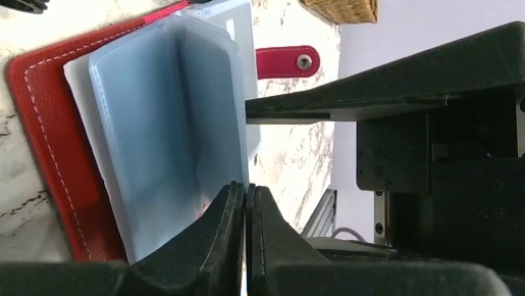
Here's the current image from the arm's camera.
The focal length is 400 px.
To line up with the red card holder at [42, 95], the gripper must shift left.
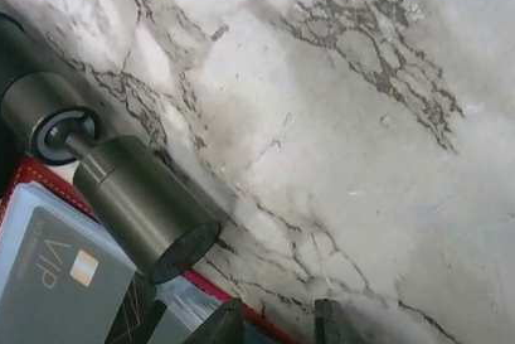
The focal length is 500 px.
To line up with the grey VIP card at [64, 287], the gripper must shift left.
